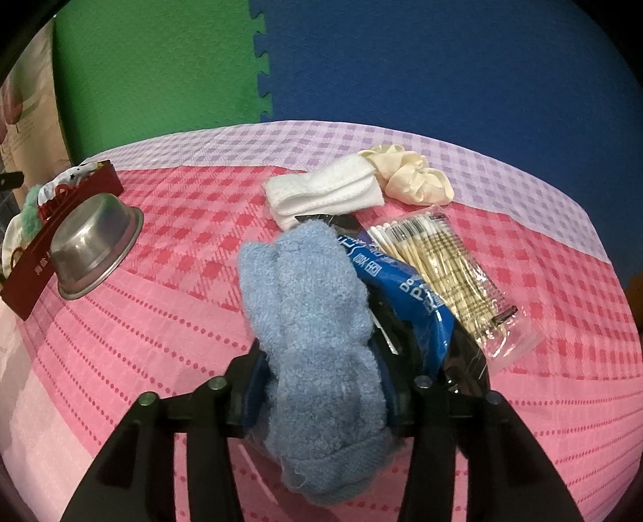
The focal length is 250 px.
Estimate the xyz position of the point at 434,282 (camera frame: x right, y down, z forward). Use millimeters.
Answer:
(67, 6, 136)

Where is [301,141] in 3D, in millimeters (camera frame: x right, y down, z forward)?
(-26, -169, 290)

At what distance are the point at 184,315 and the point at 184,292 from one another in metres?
0.018

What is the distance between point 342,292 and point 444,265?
0.272 feet

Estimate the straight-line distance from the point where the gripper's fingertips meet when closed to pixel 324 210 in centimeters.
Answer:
8.9

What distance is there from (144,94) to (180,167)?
0.312 m

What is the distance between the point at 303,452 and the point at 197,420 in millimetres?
34

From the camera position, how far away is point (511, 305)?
0.443 ft

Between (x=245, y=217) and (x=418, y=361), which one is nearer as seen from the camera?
(x=418, y=361)

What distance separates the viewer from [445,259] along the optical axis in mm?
143

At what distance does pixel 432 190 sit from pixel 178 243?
8.58 inches

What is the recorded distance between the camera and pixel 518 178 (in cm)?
25.9

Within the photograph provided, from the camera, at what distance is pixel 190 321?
5.39 inches

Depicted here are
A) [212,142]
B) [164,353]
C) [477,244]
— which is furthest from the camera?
[212,142]

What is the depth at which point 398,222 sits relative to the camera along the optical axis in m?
0.164

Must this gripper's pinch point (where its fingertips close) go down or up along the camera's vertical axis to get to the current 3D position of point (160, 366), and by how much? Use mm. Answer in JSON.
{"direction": "down", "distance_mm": 19}

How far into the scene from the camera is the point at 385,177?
0.192m

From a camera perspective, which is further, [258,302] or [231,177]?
[231,177]

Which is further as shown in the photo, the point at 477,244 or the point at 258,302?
the point at 477,244

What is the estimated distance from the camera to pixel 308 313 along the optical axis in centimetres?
8.8

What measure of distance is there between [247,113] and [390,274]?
0.395 metres

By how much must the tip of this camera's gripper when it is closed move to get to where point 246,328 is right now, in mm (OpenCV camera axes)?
(-44, -5, 6)

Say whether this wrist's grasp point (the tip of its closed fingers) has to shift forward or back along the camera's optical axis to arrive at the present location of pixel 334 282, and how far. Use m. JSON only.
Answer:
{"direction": "back", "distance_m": 0.032}

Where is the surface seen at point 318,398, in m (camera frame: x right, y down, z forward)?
(-0.001, 0.039, 0.069)

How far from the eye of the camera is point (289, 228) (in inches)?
6.45

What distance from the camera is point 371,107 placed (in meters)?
0.300

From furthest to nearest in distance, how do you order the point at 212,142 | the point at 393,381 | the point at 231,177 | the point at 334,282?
1. the point at 212,142
2. the point at 231,177
3. the point at 334,282
4. the point at 393,381
